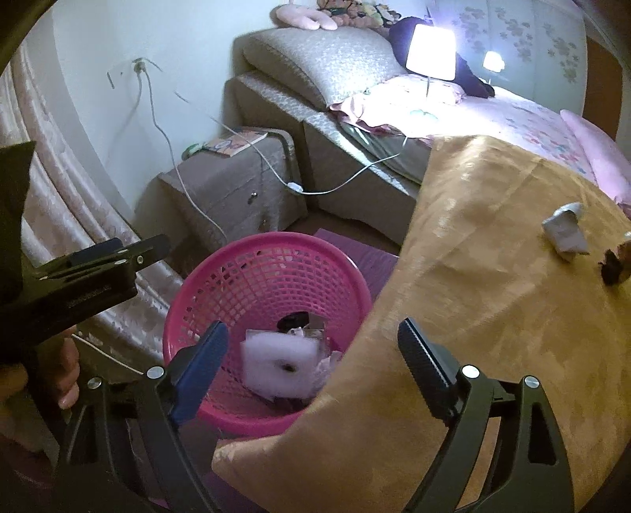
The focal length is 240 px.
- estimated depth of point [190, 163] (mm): 806
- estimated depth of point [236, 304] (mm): 302
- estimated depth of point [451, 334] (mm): 115
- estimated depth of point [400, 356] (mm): 114
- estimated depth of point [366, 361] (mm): 117
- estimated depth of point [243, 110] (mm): 910
